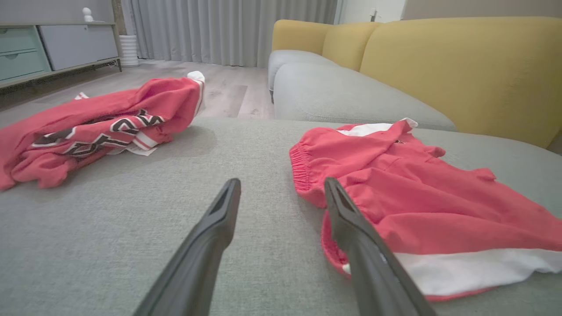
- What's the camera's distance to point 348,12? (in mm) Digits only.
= 2658
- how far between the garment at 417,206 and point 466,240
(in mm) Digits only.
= 47
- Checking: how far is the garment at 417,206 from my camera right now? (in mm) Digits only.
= 211
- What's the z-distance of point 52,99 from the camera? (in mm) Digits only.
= 1490
